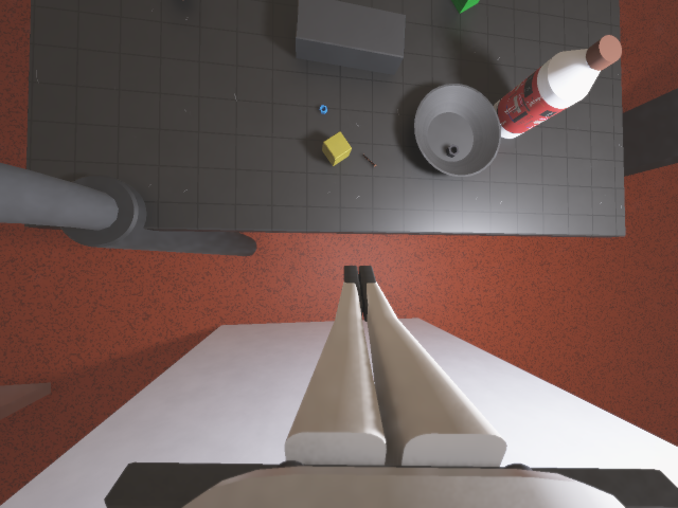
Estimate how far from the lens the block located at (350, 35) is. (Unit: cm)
34.1
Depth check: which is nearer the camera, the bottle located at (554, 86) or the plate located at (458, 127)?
bottle
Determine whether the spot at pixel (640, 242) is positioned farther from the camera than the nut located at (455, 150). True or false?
True
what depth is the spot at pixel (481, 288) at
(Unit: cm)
130.9
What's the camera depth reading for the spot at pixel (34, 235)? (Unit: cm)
102.2
